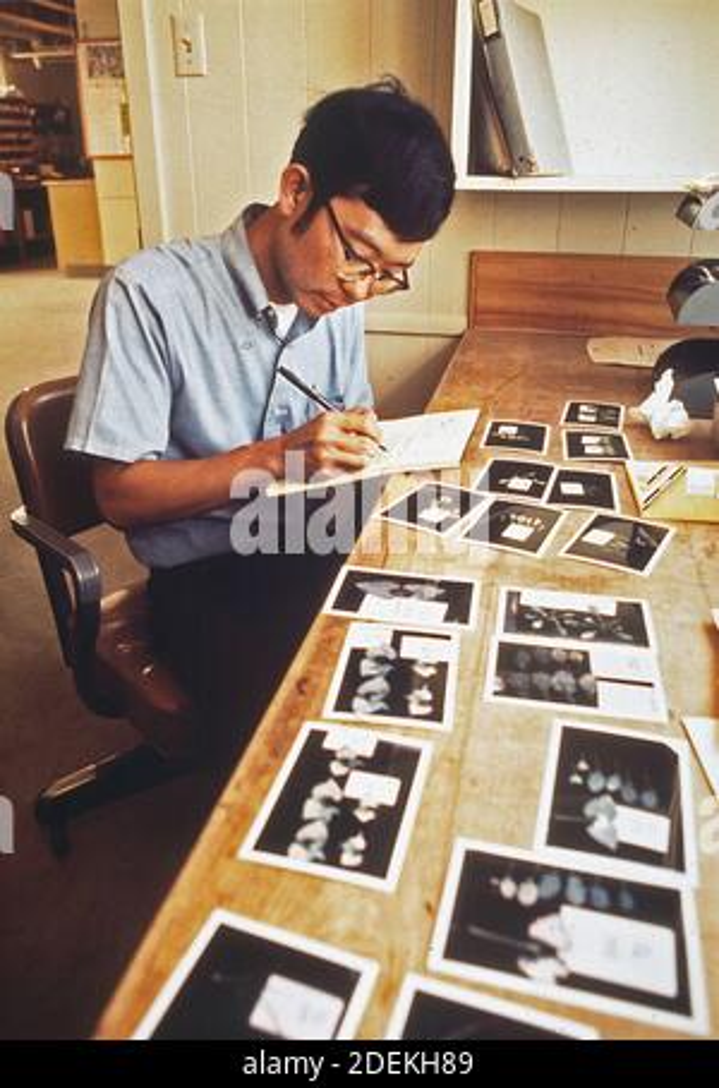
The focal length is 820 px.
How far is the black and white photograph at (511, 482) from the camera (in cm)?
129.1
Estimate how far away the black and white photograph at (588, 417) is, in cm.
155.8
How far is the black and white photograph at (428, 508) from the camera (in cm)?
118.6
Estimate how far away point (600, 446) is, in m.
1.415
